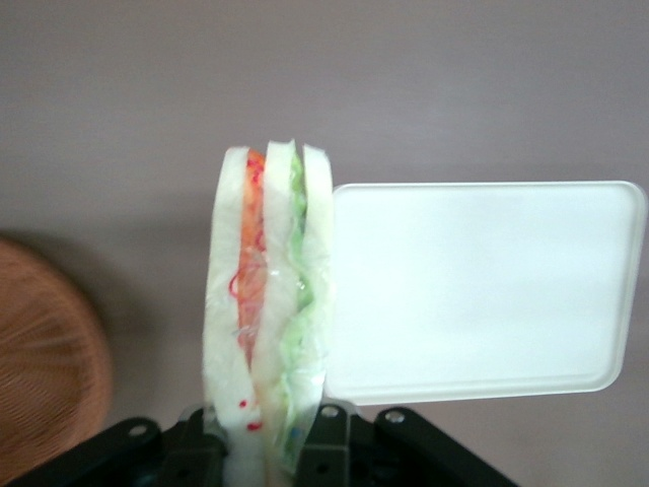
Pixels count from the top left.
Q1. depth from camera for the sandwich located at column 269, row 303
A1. 4.6 inches

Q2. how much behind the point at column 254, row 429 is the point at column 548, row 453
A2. 16.3 inches

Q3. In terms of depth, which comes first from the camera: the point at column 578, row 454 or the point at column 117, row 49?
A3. the point at column 117, row 49

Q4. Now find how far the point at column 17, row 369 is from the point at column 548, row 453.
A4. 25.9 inches

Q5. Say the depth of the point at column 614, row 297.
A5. 19.1 inches

